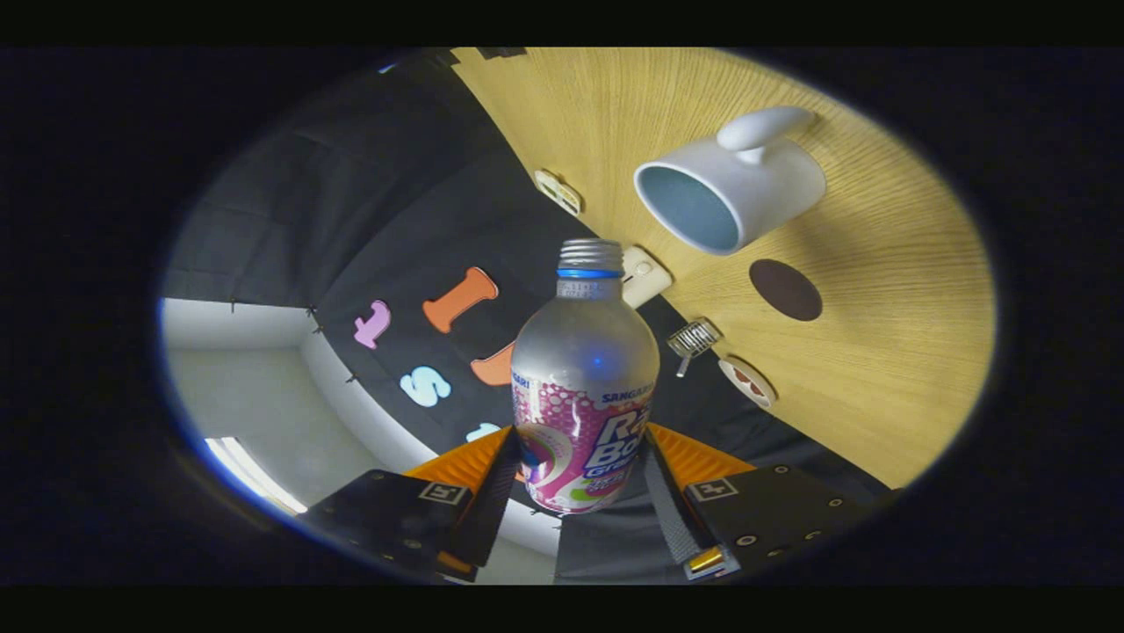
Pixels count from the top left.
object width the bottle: 5.7 cm.
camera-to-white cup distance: 6.9 cm.
